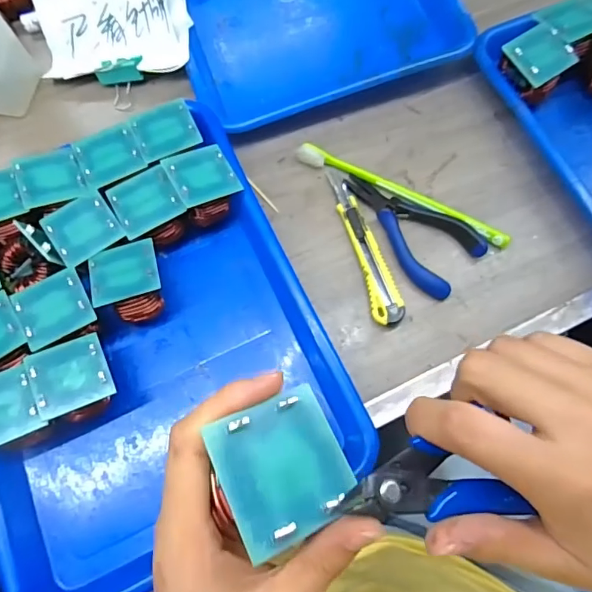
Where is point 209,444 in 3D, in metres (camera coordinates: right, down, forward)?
(-0.030, 0.050, 0.159)

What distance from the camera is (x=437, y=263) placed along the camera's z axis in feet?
1.24

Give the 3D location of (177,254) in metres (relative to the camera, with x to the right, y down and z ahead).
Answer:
(-0.097, -0.034, 0.383)

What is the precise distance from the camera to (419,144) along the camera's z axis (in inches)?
16.44

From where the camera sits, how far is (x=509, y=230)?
0.39m

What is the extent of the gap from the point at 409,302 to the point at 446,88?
0.21m

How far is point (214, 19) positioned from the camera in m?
0.47

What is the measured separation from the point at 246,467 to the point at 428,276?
0.25 meters

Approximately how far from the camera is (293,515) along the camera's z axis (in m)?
0.16

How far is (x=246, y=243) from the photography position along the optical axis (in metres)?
0.38

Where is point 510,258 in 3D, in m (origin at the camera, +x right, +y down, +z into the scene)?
(0.175, -0.030, 0.382)

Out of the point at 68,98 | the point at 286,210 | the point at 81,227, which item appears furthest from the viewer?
the point at 68,98

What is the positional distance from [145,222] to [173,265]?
47mm

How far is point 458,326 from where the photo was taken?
36.4cm

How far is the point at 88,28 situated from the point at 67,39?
0.02 metres

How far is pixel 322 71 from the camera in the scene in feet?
1.43

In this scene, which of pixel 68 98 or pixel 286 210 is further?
pixel 68 98

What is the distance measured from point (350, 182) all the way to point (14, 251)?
0.27m

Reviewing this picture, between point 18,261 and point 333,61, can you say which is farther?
point 333,61

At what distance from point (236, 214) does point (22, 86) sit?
0.24 m

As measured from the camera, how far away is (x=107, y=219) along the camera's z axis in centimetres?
34.4

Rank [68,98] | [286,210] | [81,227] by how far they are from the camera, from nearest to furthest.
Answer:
[81,227] → [286,210] → [68,98]

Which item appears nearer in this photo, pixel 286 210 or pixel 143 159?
pixel 143 159
